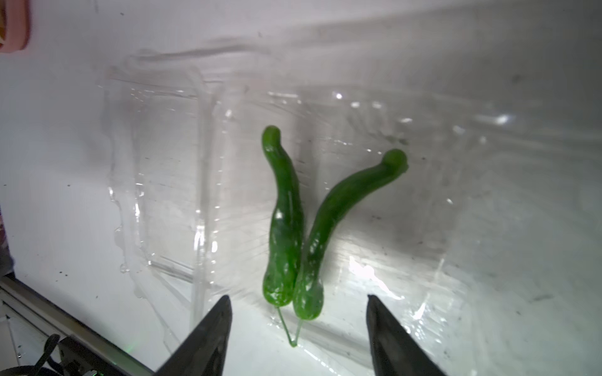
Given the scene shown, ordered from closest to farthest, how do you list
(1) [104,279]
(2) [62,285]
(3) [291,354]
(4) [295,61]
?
(4) [295,61] < (3) [291,354] < (1) [104,279] < (2) [62,285]

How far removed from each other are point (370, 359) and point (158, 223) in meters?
0.197

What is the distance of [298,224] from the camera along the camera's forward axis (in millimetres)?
119

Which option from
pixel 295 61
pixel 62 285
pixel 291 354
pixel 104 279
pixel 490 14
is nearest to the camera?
pixel 490 14

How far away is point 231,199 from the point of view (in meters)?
0.156

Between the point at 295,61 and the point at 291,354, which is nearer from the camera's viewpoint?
the point at 295,61

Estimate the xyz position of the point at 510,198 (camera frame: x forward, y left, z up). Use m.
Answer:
(0.100, -0.098, -0.005)

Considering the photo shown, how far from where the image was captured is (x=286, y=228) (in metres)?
0.115

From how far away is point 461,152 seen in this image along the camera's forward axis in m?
0.103

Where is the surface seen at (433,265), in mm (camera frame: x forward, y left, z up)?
(117, -73, -40)

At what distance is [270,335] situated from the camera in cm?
16.9

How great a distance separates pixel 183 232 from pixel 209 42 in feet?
0.452

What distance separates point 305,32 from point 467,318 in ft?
0.559

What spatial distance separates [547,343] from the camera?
105 mm

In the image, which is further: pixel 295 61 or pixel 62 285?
pixel 62 285

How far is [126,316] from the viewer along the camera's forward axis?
0.241 meters

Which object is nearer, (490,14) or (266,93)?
(490,14)

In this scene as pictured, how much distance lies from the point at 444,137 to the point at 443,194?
2.7cm

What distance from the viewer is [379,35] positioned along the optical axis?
10.5 centimetres

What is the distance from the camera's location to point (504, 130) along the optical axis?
0.096 m

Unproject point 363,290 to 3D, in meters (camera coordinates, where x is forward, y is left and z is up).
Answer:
(0.134, -0.039, -0.060)

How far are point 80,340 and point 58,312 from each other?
64 mm

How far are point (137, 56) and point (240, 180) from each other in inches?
4.90
